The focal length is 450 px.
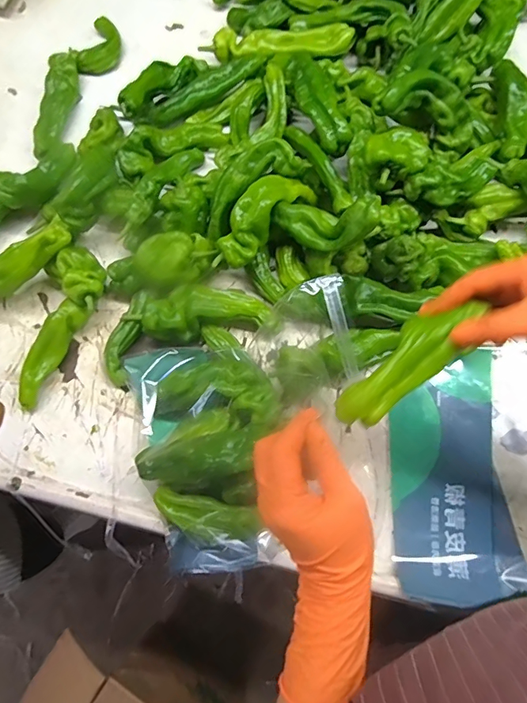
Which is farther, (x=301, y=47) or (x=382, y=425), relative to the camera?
(x=301, y=47)

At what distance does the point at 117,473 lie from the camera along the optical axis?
20.25 inches

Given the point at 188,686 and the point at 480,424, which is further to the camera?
the point at 188,686

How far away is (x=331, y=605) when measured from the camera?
305 millimetres

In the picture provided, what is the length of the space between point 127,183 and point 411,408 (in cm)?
46.4

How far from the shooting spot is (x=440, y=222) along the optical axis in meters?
0.544

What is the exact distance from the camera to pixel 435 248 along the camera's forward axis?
22.04 inches

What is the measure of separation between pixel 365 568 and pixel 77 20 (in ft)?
2.791

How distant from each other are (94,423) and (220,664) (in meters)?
1.084

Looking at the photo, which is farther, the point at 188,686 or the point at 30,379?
the point at 188,686

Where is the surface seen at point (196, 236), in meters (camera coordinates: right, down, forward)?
(-0.079, -0.137, 0.529)

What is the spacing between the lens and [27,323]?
0.565 meters

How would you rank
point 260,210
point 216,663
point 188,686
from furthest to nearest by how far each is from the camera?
1. point 216,663
2. point 188,686
3. point 260,210

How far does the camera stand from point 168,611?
1259 millimetres

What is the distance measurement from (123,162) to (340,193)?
0.289 meters

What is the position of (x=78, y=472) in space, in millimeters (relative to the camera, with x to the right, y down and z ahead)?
(-214, 140, 515)

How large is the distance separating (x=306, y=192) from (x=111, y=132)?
283 millimetres

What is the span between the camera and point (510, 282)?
328 millimetres

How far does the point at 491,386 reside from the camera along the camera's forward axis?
20.83 inches

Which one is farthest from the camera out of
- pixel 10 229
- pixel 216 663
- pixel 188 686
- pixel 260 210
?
pixel 216 663

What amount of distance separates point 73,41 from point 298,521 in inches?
30.34

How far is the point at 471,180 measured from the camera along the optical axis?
0.525m

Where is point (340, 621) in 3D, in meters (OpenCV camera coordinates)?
(0.052, 0.184, 0.303)
